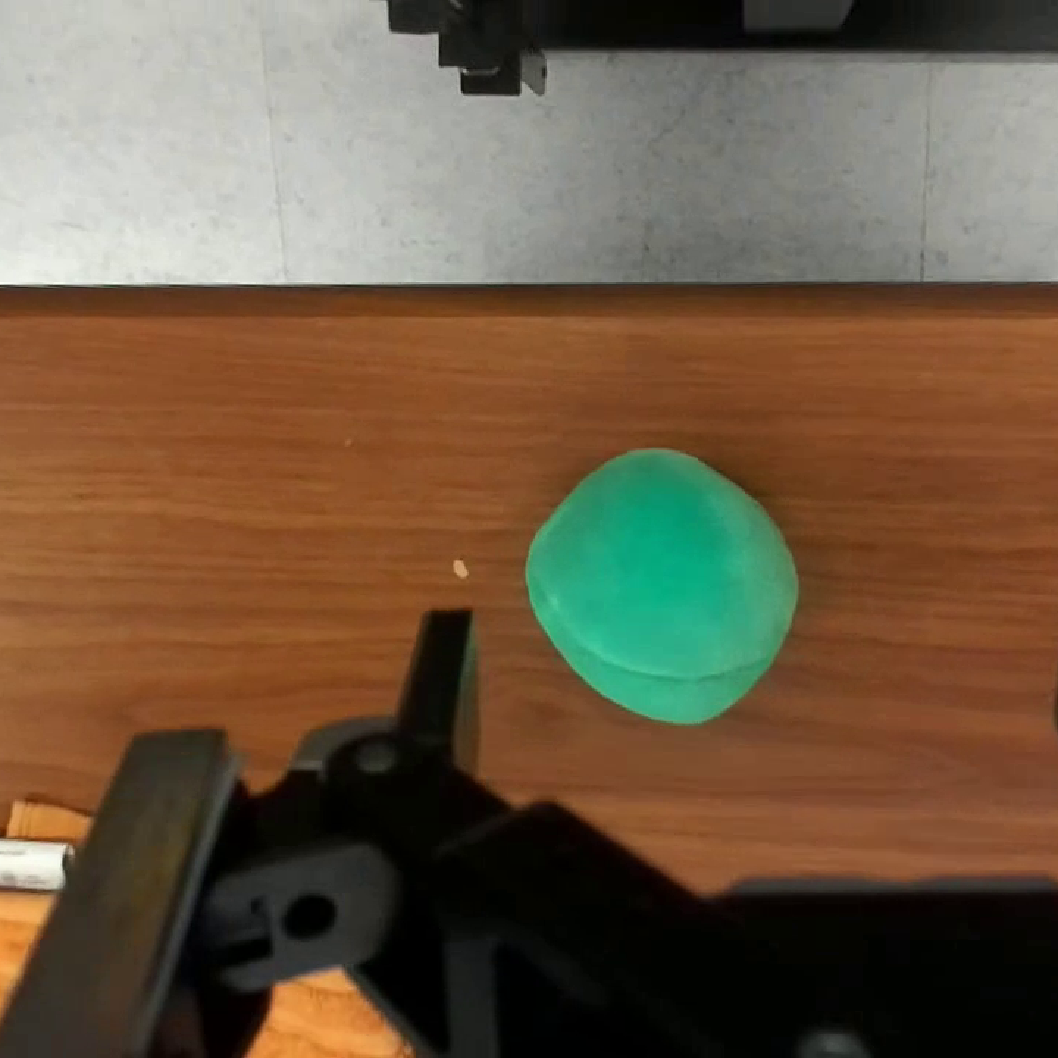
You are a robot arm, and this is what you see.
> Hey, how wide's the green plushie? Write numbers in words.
six centimetres
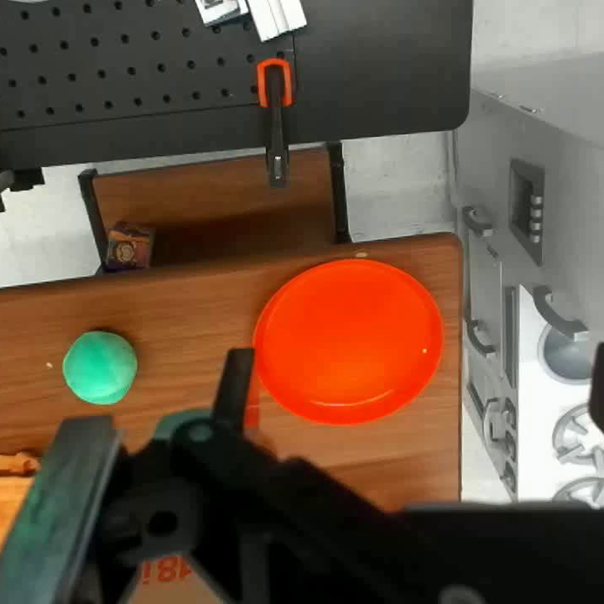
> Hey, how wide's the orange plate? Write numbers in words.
eighteen centimetres
